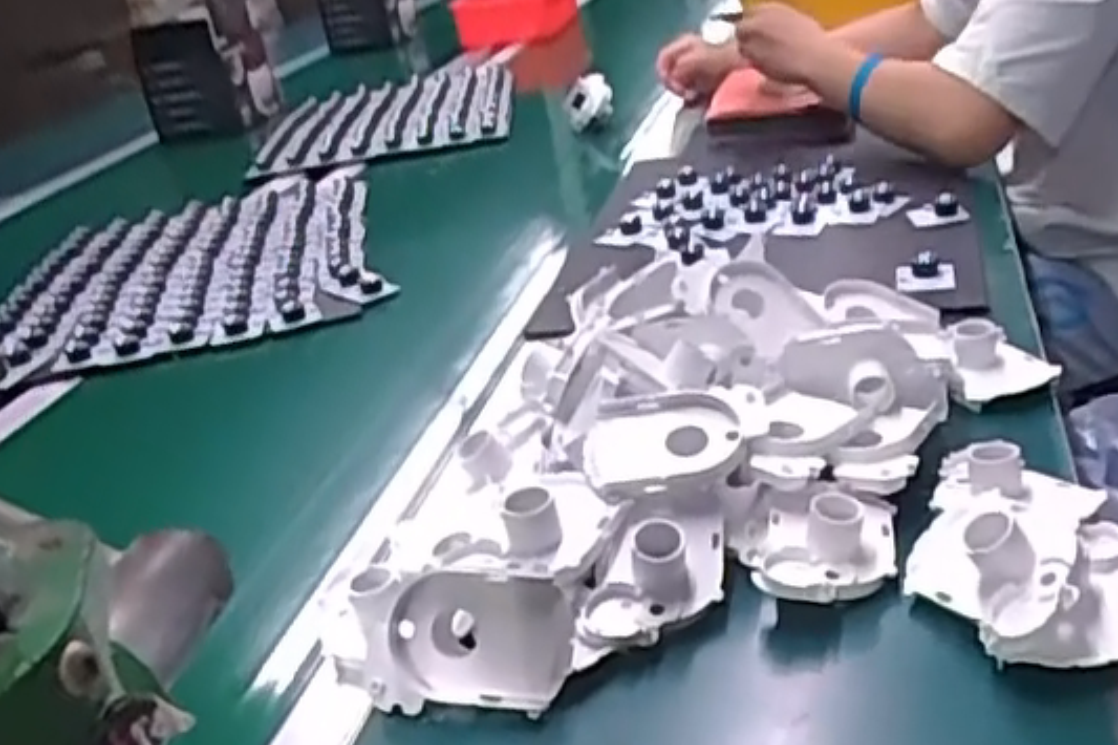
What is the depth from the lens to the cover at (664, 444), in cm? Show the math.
Opposite edges: (582, 454), (745, 437)
True span across the line of sight: about 9.1 cm
Span in pixels = sqrt((745 - 582)^2 + (454 - 437)^2) = 164 px
Focal length: about 1180 px
Distance from the camera = focal length * true span / span in pixels = 1180 * 9.1 / 164 = 65.5 cm
